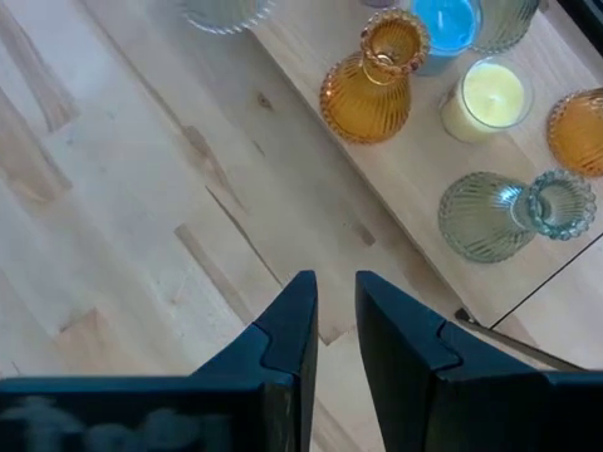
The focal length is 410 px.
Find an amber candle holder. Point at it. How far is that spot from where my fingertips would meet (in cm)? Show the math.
Where the fingertips would meet: pixel (345, 292), depth ≈ 10.9 cm
Amber candle holder: pixel (364, 94), depth ≈ 27.0 cm
Ahead = object depth - fingertip depth = 27.0 - 10.9 = 16.1 cm
Right of the fingertips ≈ 2.9 cm
Down from the fingertips ≈ -10.3 cm
Distance = √(ahead² + right² + down²) = √(16.1² + 2.9² + (-10.3)²) = 19.3 cm
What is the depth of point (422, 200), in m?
0.307
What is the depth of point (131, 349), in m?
0.332
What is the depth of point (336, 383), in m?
0.338
